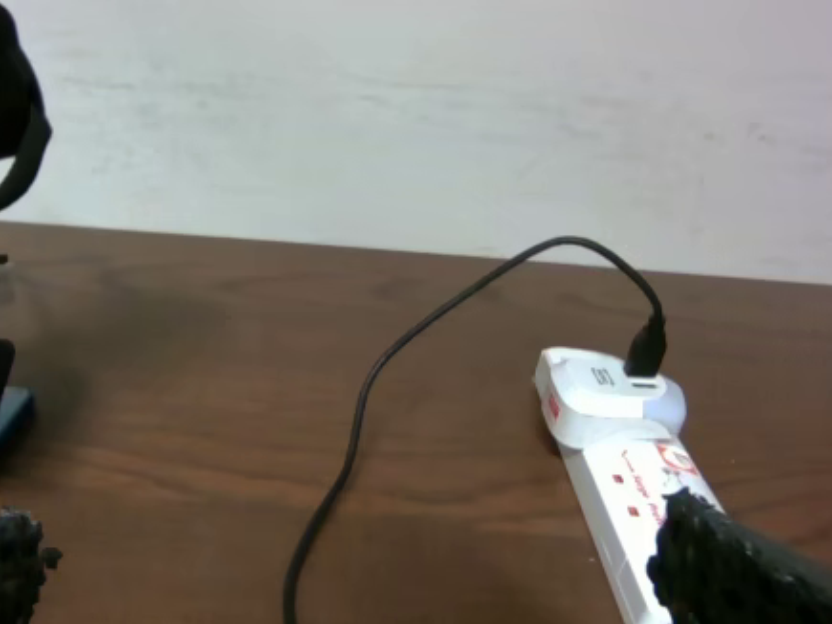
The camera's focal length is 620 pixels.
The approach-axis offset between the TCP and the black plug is 22.5 cm.
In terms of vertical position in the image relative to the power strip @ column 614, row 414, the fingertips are further down.
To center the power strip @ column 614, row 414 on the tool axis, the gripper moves 14.6 cm to the right and 9.6 cm down.
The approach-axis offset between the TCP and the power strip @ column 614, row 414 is 20.5 cm.
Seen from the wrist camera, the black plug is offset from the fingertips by 16.6 cm to the right.
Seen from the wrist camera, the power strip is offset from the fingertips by 14.6 cm to the right.
